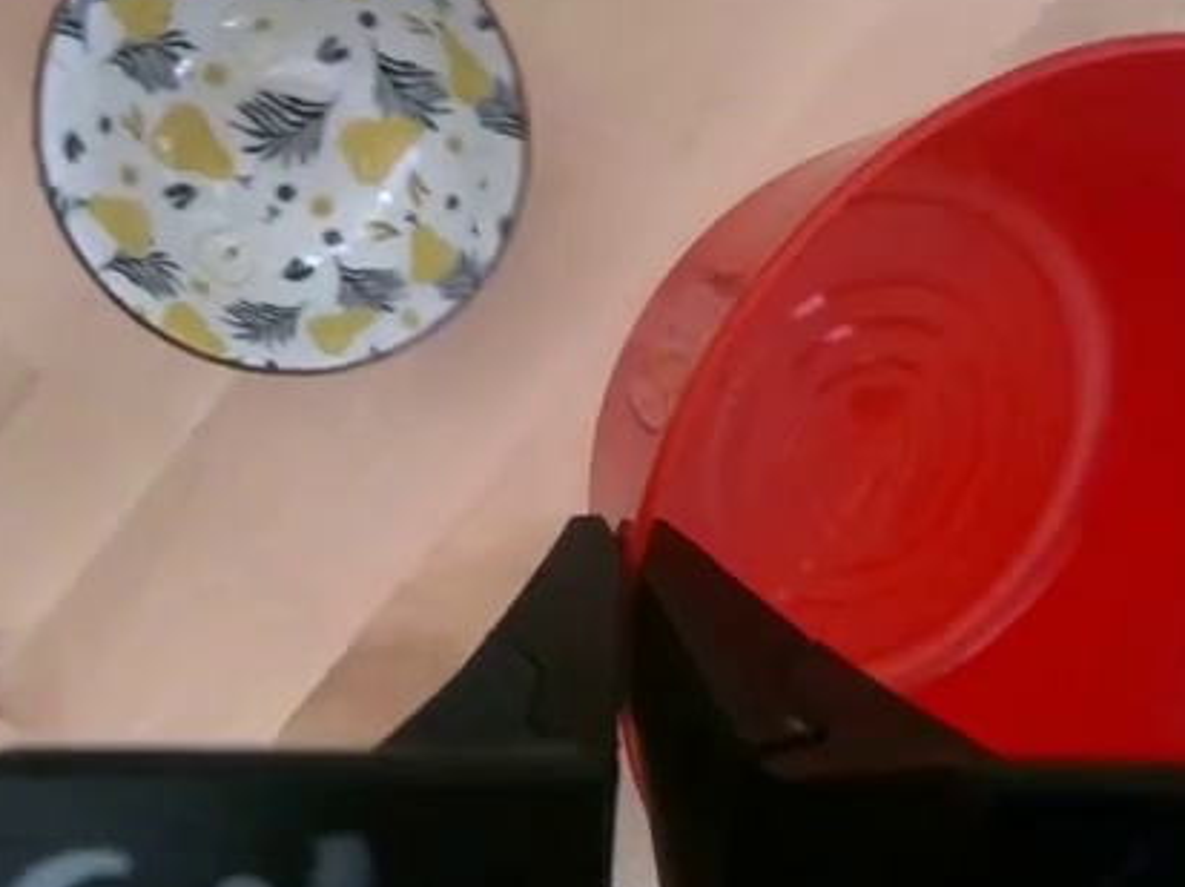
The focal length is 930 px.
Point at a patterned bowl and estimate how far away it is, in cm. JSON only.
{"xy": [279, 124], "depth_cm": 27.4}
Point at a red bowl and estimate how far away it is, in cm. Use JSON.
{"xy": [1031, 386], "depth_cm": 15.1}
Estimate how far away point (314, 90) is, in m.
0.272
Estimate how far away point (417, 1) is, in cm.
24.7
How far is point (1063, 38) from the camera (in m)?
0.336
